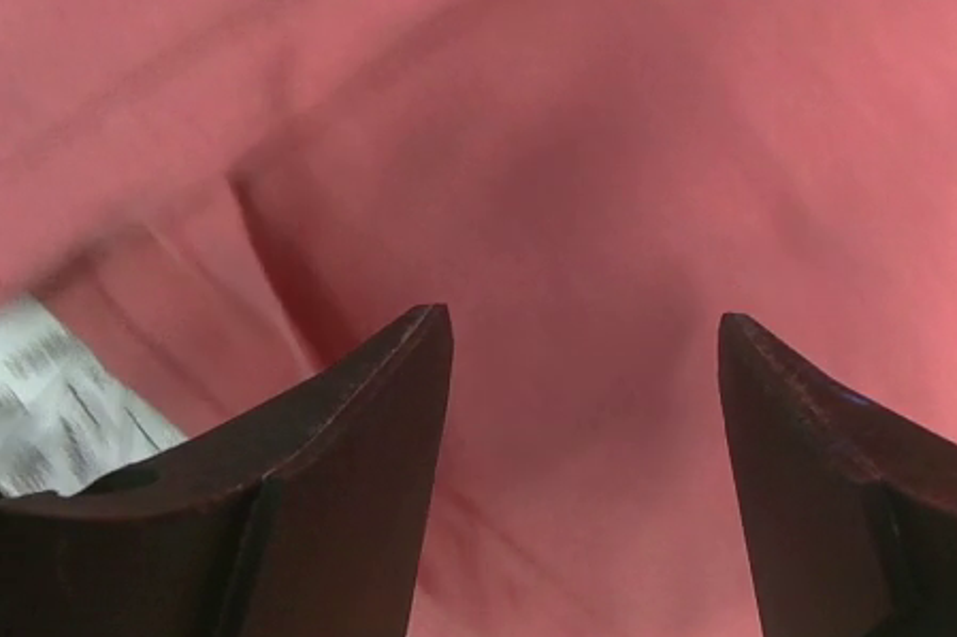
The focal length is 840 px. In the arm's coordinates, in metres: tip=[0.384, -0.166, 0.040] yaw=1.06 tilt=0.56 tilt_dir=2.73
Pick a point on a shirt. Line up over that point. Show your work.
Shirt: at (776, 28)
Where the gripper would land: (589, 283)
Error right in the picture ≈ 0.033 m
Error up in the picture ≈ 0.051 m
Picture right, in the arm's axes = (cos(yaw), sin(yaw)) = (cos(1.06), sin(1.06)) = (0.489, 0.872)
Picture up, in the arm's axes = (-sin(yaw), cos(yaw)) = (-0.872, 0.489)
Move = error right · picture right + error up · picture up = 0.033 · (0.489, 0.872) + 0.051 · (-0.872, 0.489) = (-0.028, 0.054) m
Goal = tip + move = (0.384, -0.166) + (-0.028, 0.054) = (0.356, -0.112) m
Distance to move = √((-0.028)² + 0.054²) = 0.061 m
Lined up before moving (within 0.02 m)? 0.061 ≥ 0.02, so no
